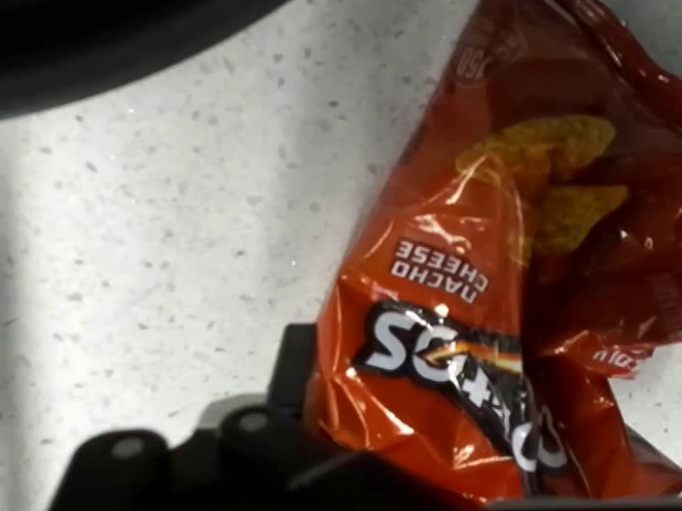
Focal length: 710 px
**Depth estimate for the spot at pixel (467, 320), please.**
That's 7.2 in.

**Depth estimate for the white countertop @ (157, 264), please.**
That's 7.9 in.

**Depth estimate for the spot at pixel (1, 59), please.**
That's 4.9 in.

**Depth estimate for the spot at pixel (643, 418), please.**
That's 10.1 in.

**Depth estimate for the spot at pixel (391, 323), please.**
That's 7.5 in.

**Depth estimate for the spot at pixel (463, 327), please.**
That's 7.2 in.

